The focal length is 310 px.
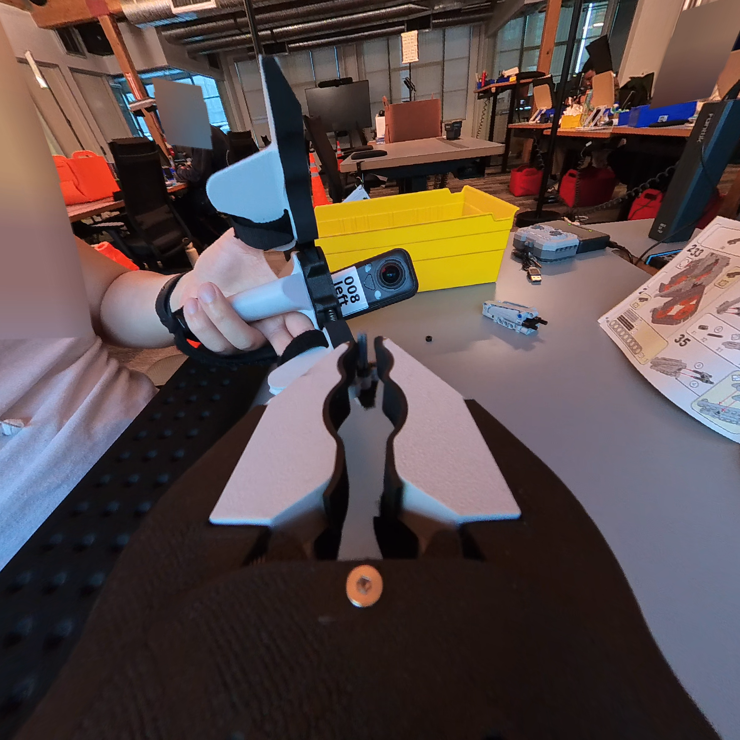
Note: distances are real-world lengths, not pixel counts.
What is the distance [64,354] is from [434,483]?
0.368m

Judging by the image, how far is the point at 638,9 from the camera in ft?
15.472

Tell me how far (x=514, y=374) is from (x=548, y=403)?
1.73 inches

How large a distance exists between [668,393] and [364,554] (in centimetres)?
26.3

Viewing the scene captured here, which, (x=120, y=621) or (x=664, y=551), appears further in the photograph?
(x=664, y=551)

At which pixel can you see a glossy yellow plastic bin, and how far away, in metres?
(412, 236), 0.408 metres

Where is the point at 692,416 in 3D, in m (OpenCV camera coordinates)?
(0.250, 0.036, 0.240)

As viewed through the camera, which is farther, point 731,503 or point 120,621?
point 731,503

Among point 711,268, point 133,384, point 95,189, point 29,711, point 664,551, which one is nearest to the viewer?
point 29,711

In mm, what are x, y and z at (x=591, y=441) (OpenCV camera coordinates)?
(167, 54, 235)

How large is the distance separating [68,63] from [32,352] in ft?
25.266

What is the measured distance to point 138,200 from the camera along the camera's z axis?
1994mm

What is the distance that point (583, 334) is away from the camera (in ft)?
1.116

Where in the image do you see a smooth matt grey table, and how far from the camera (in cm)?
(560, 400), 26.9 cm

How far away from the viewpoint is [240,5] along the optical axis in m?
4.470

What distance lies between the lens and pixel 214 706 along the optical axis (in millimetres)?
39

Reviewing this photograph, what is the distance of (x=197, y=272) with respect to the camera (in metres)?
0.246

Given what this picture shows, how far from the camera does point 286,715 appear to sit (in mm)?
38

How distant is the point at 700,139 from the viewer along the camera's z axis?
1.443ft

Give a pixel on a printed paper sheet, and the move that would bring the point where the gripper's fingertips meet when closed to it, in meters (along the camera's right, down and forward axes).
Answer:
(680,332), offset (0.255, -0.017, 0.100)
